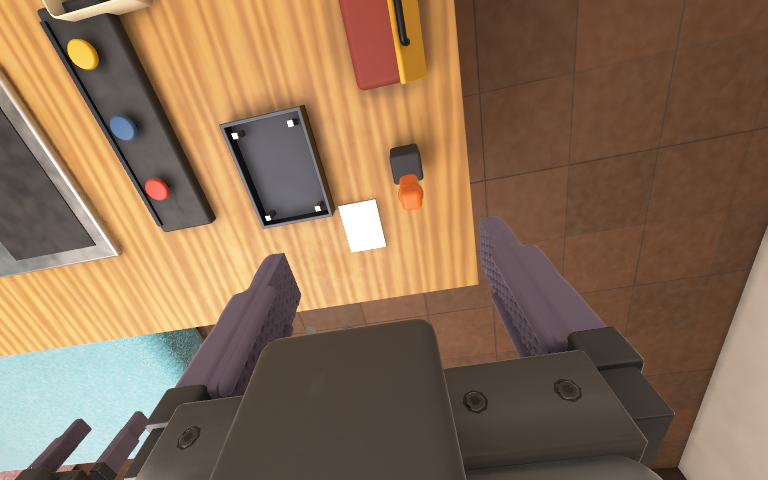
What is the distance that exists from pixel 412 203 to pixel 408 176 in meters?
0.07

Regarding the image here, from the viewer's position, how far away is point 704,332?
5.800 ft

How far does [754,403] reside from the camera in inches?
66.10

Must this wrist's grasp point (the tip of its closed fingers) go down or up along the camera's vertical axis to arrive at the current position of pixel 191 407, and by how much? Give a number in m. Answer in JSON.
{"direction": "down", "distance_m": 0.030}

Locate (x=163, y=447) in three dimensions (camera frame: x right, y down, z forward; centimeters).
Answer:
(-4.7, 4.4, 6.6)

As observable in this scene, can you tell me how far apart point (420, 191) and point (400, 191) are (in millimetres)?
28

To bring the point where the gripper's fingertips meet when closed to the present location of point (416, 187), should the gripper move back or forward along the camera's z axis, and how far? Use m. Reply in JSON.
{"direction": "forward", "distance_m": 0.264}

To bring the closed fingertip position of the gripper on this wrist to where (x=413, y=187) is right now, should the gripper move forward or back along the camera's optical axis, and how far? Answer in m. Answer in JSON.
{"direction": "forward", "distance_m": 0.264}

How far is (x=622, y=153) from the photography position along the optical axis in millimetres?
1339

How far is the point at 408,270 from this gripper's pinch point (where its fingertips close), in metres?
0.61

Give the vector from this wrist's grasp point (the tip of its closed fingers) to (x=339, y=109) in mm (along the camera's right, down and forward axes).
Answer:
(-86, -260, 445)

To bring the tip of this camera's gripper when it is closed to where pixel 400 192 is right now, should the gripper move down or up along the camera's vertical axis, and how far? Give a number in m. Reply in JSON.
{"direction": "up", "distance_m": 0.075}

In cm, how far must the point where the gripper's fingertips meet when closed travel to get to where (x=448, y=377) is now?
9.3

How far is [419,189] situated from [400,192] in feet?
0.09

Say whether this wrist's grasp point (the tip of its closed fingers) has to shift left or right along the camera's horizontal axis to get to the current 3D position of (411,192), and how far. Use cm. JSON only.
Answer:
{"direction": "right", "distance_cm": 3.6}

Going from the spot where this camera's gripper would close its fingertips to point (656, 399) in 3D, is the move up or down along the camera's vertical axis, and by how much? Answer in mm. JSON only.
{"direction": "down", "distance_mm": 24}

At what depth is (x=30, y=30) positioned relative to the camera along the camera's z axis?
21.94 inches

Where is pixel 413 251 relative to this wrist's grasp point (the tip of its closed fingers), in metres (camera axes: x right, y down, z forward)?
(0.069, 0.017, 0.581)

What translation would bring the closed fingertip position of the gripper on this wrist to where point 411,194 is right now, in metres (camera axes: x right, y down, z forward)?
(0.036, -0.069, 0.253)

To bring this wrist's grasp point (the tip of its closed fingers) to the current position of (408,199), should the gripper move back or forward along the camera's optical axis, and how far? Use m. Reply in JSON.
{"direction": "forward", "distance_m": 0.255}
